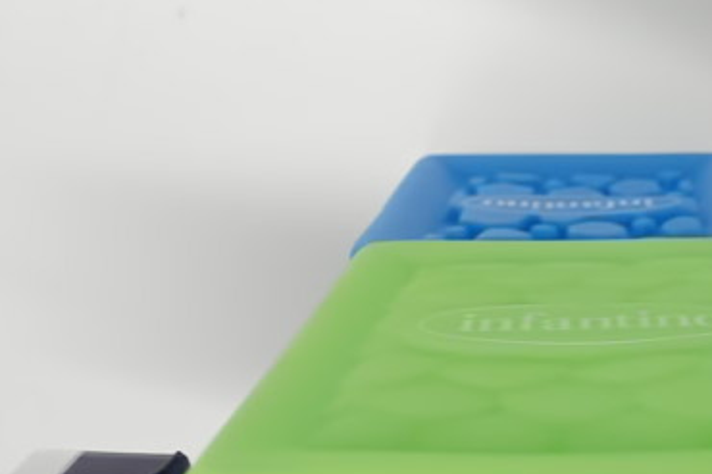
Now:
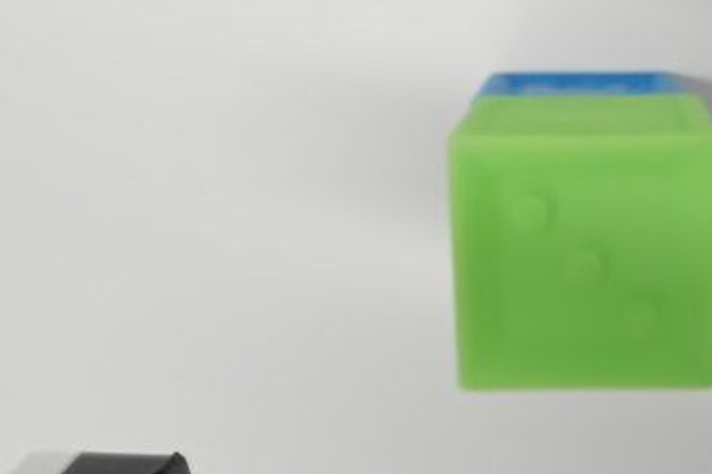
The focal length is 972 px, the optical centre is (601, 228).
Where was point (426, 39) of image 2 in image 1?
[306, 101]
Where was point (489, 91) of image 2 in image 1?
[401, 212]
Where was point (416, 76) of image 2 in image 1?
[292, 163]
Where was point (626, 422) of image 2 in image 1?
out of view
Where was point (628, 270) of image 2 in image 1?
out of view
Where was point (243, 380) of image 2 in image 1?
out of view
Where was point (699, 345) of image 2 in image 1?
out of view
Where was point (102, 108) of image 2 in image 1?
out of view
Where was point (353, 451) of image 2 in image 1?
out of view
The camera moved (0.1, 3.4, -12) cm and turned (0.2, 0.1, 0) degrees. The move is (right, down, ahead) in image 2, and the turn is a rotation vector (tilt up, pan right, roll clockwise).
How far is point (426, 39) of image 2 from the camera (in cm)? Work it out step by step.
Match in image 1: (306, 101)
Lens distortion: small
Without the rotation = (306, 101) rotated by (-0.2, -0.1, 0) degrees = (304, 104)
Shift in x = 304 - 426 = -122 px
Pixels from centre = 304 - 601 = -297 px
Depth = (focal length * move right - pixels from centre * move ahead) / shift = (972 * 0.1 - (-297) * (-12)) / (-122) = (97.2 - 3564) / (-122) = -3466.8 / (-122) = 28.4 cm
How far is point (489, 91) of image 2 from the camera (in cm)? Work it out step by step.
Match in image 1: (401, 212)
Lens distortion: small
Without the rotation = (401, 212) rotated by (-0.2, -0.1, 0) degrees = (399, 215)
Shift in y = 215 - 91 = 124 px
Pixels from centre = 215 - 228 = -13 px
Depth = (focal length * move down - pixels from centre * move ahead) / shift = (972 * 3.4 - (-13) * (-12)) / 124 = (3304.8 - 156) / 124 = 3148.8 / 124 = 25.4 cm
